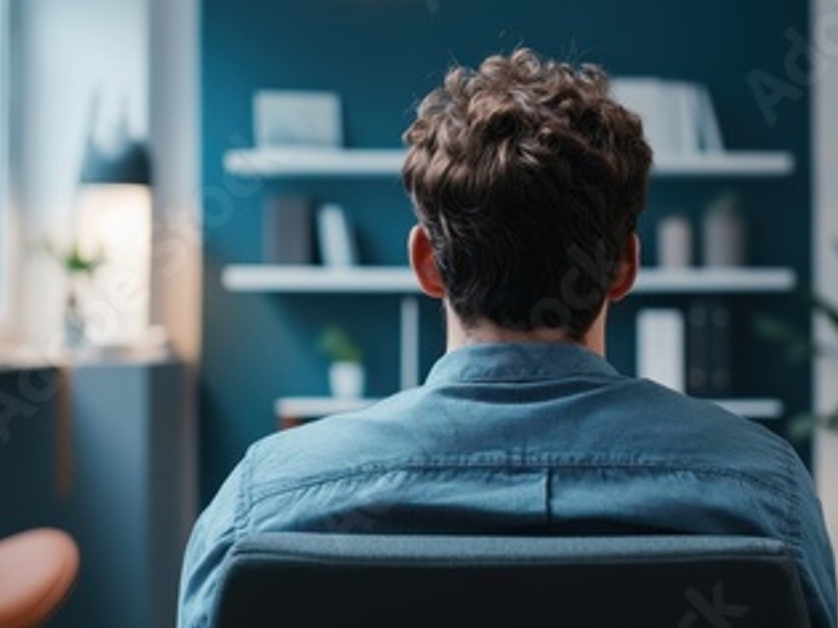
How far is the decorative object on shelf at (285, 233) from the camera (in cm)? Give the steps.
Edge pixels: (288, 194), (288, 264)
True size ≈ 24.6 cm
Apparent size = 264 − 194 = 70 px
Focal length ≈ 1380 px
Depth = focal length × true size ÷ apparent size = 1380 × 24.6 ÷ 70 = 485.0 cm
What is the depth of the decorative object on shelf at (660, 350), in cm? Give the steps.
Edge pixels: (661, 308), (661, 384)
True size ≈ 26.7 cm
Apparent size = 384 − 308 = 76 px
Depth = focal length × true size ÷ apparent size = 1380 × 26.7 ÷ 76 = 484.8 cm
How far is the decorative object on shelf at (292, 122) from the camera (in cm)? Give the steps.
Edge pixels: (252, 118), (342, 118)
True size ≈ 31.6 cm
Apparent size = 342 − 252 = 90 px
Depth = focal length × true size ÷ apparent size = 1380 × 31.6 ÷ 90 = 484.5 cm
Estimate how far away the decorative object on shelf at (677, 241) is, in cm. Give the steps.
Edge pixels: (674, 214), (674, 268)
True size ≈ 19.1 cm
Apparent size = 268 − 214 = 54 px
Depth = focal length × true size ÷ apparent size = 1380 × 19.1 ÷ 54 = 488.1 cm
